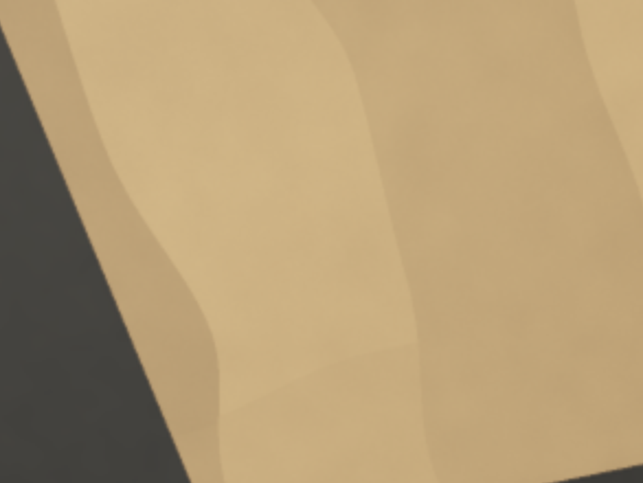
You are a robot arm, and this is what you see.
Is the surface at (128, 23) nearer to the camera than the surface at (424, 418), or the other way round? Answer: the surface at (128, 23)
What is the depth value of the surface at (415, 328) (millimeters)? Answer: about 245 mm
Now find how far the surface at (415, 328) is from the surface at (369, 45). Answer in millimeters. Answer: about 56 mm
What is the distance between the camera and the surface at (202, 216) (millimeters)? Answer: about 236 mm
What's the range from the camera to the surface at (369, 45) (millimeters)? Answer: about 221 mm
